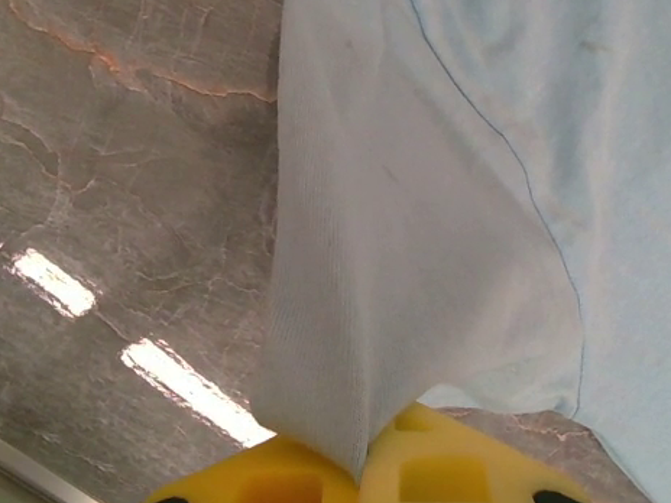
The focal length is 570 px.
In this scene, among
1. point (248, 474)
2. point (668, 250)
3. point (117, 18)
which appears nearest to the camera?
point (248, 474)

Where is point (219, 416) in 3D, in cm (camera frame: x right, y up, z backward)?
(-4.2, -6.0, -21.1)

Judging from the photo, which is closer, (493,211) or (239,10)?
(239,10)

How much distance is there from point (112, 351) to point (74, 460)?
0.137 feet

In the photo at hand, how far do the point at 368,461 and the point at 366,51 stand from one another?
15.4cm

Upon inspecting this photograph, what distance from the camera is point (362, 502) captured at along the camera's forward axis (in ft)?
0.216

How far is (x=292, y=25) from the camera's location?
0.619ft

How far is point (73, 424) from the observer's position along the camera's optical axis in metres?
0.204

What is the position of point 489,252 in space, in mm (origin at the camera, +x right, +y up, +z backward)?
(56, 0, -207)

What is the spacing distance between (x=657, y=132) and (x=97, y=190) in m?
0.208

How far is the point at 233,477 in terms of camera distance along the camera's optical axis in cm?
7.1

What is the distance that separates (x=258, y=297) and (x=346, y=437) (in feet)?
0.437

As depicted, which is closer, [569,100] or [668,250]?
[569,100]

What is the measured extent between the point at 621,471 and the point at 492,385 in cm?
8.1

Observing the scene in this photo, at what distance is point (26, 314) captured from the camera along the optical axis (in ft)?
0.640

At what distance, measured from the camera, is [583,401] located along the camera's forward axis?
0.228m

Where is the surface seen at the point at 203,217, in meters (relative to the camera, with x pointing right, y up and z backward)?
(-0.045, 0.012, -0.197)

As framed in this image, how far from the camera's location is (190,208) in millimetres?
196

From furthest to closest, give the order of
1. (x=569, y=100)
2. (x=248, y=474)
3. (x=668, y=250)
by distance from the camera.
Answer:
(x=668, y=250)
(x=569, y=100)
(x=248, y=474)

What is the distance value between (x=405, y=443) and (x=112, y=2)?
0.556 feet

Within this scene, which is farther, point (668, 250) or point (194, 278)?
point (668, 250)

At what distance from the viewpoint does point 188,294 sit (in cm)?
20.2

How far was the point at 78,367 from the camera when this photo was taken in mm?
201
